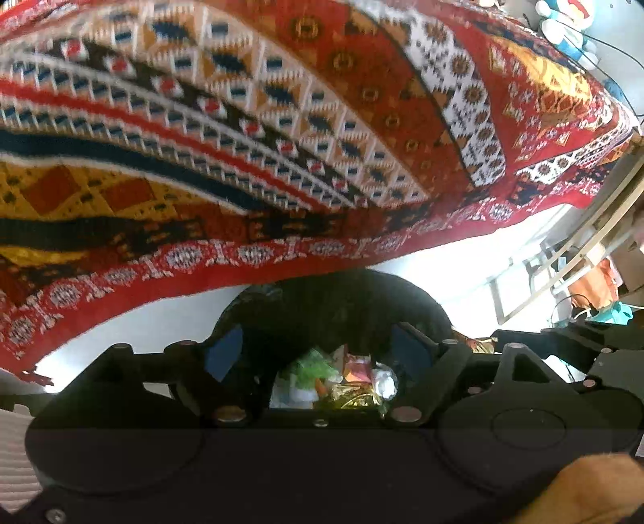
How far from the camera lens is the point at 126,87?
7.9 cm

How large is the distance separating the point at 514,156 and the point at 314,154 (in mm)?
185

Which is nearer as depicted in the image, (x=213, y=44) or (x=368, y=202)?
(x=213, y=44)

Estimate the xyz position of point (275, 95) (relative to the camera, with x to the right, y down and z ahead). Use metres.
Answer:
(-0.018, -0.065, 0.111)

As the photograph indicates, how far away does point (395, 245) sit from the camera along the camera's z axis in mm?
267

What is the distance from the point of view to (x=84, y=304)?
17.7 centimetres

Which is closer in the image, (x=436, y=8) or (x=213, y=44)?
(x=213, y=44)

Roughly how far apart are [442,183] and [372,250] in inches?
3.33

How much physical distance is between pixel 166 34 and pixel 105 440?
0.390ft

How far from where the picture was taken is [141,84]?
0.268ft

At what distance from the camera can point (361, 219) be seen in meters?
0.208

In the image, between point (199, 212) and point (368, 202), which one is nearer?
point (199, 212)

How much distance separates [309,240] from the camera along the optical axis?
0.718 ft

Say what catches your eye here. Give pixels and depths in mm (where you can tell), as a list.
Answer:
- pink wrapper [358, 369]
- black bag [362, 282]: 336 mm
- white wad [384, 381]

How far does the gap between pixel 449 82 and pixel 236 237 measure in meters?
0.158

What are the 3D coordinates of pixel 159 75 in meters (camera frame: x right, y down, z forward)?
(-0.058, -0.064, 0.082)

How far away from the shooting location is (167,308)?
30.6 centimetres

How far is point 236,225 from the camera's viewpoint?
0.179 m
